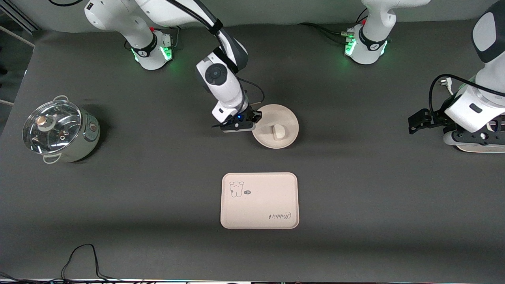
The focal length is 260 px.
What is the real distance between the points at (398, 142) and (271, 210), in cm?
60.7
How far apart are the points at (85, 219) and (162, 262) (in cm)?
36.7
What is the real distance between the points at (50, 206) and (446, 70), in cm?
183.9
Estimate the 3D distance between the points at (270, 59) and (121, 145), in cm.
79.6
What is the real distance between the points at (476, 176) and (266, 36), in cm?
109.2
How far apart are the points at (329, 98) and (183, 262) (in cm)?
91.3
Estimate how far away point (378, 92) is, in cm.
117.1
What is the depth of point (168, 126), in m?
1.157
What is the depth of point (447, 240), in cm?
94.2
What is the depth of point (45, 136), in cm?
111.5
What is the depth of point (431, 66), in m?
1.210
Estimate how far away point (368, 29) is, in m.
1.077
